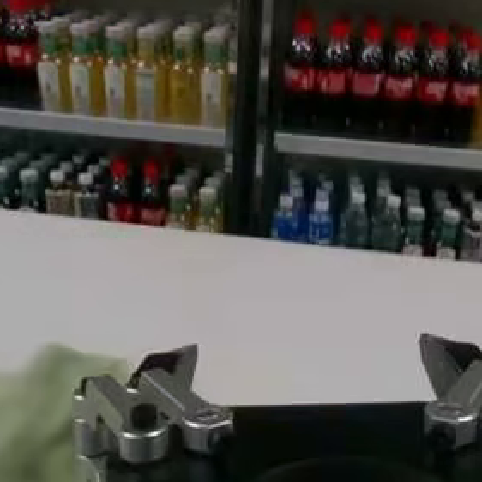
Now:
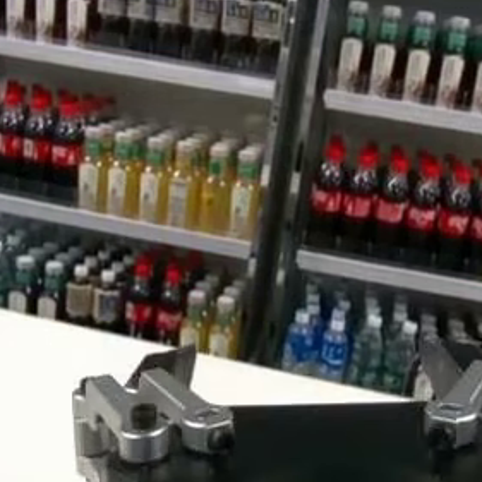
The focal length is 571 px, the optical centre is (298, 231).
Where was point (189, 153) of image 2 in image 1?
[151, 40]
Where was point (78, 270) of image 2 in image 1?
[53, 175]
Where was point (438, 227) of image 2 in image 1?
[416, 96]
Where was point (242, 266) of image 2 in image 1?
[220, 155]
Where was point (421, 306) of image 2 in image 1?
[404, 179]
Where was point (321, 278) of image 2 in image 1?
[302, 160]
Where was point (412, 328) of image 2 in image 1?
[396, 201]
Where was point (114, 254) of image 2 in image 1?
[89, 158]
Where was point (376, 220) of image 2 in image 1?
[352, 94]
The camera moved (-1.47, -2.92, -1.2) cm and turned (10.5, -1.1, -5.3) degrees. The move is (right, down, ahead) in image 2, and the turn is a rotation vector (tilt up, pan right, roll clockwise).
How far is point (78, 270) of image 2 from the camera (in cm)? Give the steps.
In image 1: (53, 175)
Lens distortion: small
With the camera's turn undone = (53, 175) rotated by (-10.5, 1.1, 5.3) degrees = (68, 258)
Shift in y = 258 - 270 = -12 px
Pixels from centre = 258 - 231 = 27 px
Depth = (focal length * move down - pixels from centre * move ahead) / shift = (571 * (-2.92) - 27 * (-1.2)) / (-12) = (-1667.32 - (-32.4)) / (-12) = -1634.92 / (-12) = 136.2 cm
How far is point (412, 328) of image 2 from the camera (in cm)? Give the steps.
In image 1: (396, 201)
Lens distortion: small
With the camera's turn undone = (396, 201) rotated by (-10.5, 1.1, 5.3) degrees = (406, 316)
Shift in y = 316 - 328 = -12 px
Pixels from centre = 316 - 231 = 85 px
Depth = (focal length * move down - pixels from centre * move ahead) / shift = (571 * (-2.92) - 85 * (-1.2)) / (-12) = (-1667.32 - (-102)) / (-12) = -1565.32 / (-12) = 130.4 cm
